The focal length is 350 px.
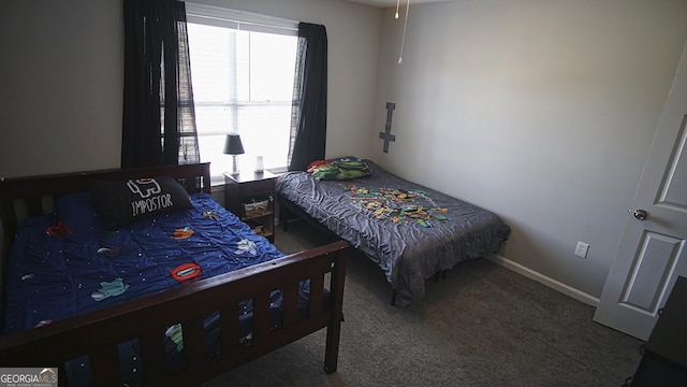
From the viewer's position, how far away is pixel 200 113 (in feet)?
10.1

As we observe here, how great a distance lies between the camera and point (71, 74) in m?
2.39

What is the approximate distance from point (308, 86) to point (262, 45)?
565 mm

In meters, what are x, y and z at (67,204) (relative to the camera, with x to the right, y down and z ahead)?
(-1.80, 0.07, 2.30)

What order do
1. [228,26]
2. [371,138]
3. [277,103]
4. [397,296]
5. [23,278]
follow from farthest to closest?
[371,138], [277,103], [228,26], [397,296], [23,278]

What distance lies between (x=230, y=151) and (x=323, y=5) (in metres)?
1.71

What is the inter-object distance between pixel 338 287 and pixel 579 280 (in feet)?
6.90

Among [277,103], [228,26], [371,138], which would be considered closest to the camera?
[228,26]

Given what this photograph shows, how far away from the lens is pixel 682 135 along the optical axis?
204 cm

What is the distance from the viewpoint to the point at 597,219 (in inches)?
102

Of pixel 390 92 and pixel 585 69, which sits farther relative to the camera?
pixel 390 92

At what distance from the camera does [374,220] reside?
2.75 metres

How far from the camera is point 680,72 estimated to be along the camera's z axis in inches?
78.1

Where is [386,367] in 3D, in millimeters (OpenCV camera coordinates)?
(247, 986, 2010)

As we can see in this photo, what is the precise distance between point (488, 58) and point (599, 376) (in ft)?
8.06

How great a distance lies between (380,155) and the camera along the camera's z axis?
4.25m

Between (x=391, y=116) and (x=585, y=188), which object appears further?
(x=391, y=116)

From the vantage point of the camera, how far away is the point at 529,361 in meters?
2.11

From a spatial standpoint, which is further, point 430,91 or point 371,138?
point 371,138

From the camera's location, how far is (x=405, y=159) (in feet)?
13.0

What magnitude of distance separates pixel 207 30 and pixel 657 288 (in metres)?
3.72

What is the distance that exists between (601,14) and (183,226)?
3152mm

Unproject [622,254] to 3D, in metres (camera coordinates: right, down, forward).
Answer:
(1.84, 0.40, 2.34)
